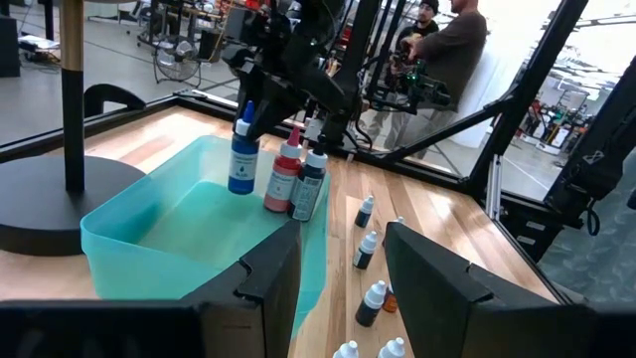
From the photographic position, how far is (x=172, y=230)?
1.171 ft

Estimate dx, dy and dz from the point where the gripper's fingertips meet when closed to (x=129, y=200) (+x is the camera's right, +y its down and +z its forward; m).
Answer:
(-0.189, -0.002, 0.189)

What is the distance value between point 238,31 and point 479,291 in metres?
0.355

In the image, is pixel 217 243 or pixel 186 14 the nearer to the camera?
pixel 217 243

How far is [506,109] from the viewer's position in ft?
2.314

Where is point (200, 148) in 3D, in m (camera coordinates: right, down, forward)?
(-0.163, -0.045, 0.436)

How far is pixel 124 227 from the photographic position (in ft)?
0.997

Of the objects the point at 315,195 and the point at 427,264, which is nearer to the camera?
the point at 427,264

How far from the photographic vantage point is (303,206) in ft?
1.435

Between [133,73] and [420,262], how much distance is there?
3486 millimetres

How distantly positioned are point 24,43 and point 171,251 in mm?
3477

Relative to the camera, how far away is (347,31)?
65.0 centimetres

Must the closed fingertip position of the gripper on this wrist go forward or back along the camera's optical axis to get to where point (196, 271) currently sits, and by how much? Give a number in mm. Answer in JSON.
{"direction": "forward", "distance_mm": 118}

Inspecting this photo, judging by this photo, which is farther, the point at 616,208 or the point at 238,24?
the point at 616,208

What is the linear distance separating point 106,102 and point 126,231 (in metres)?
0.420

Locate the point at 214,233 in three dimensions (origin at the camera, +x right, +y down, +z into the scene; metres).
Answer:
(-0.123, 0.059, 0.372)

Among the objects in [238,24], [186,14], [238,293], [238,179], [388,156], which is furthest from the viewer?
[186,14]

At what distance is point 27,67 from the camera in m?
2.650

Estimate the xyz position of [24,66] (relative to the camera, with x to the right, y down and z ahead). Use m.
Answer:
(-2.470, -0.966, 2.658)

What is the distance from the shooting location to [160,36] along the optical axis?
10.917 ft

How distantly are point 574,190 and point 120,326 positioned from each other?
994mm

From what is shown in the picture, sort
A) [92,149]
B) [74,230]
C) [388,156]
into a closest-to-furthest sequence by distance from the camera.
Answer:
[74,230]
[92,149]
[388,156]

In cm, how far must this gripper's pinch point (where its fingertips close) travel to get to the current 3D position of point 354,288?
27.6

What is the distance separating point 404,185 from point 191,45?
3362 mm

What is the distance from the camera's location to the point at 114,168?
38.1cm

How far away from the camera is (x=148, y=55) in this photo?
3.563 metres

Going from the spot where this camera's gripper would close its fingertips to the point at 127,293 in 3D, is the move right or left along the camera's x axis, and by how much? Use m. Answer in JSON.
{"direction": "left", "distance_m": 0.158}
